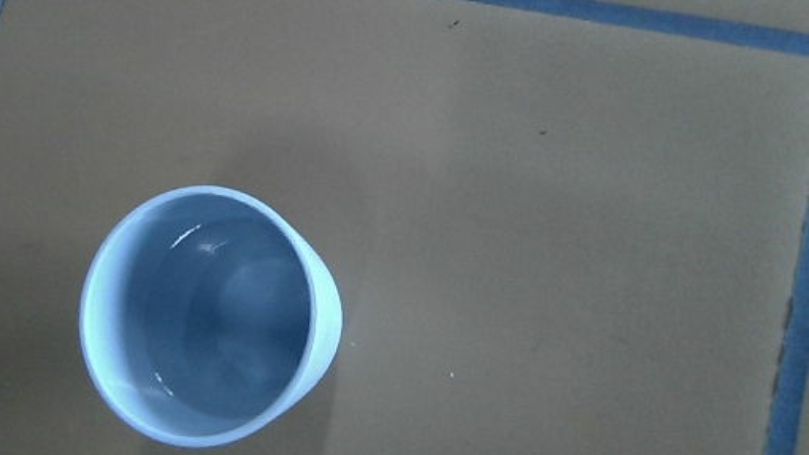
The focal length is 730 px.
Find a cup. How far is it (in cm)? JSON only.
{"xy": [211, 316], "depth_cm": 30.6}
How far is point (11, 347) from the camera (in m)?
0.35
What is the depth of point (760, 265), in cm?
28.8
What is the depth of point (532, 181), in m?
0.31
